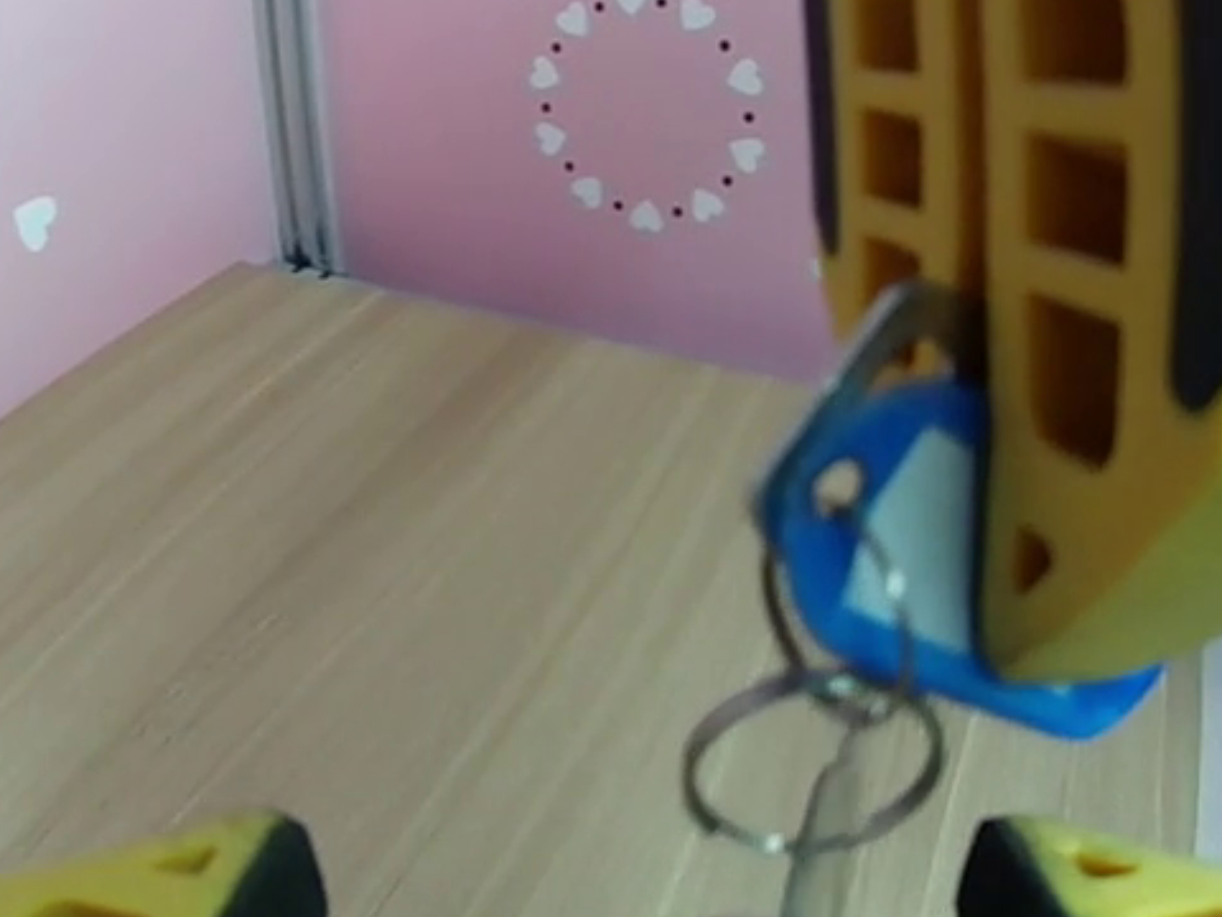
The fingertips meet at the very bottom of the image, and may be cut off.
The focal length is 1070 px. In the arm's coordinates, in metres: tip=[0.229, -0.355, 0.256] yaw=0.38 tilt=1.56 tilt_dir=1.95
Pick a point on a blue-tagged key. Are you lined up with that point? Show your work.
Blue-tagged key: pixel (882, 533)
Spot straight below the gripper: below the image
Offset right in the image ~ 0.016 m
Offset up in the image ~ 0.002 m
Image right, in the arm's axes = (cos(yaw), sin(yaw)) = (cos(0.38), sin(0.38)) = (0.929, 0.371)
Image up, in the arm's axes = (-sin(yaw), cos(yaw)) = (-0.371, 0.929)
Move = offset right * image right + offset up * image up = 0.016 * (0.929, 0.371) + 0.002 * (-0.371, 0.929) = (0.014, 0.008) m
New position = tip + move = (0.229, -0.355) + (0.014, 0.008) = (0.243, -0.347) m
Length of the move = sqrt(0.014**2 + 0.008**2) = 0.016 m
Lined up (within 0.02 m)? 0.016 < 0.02, so yes
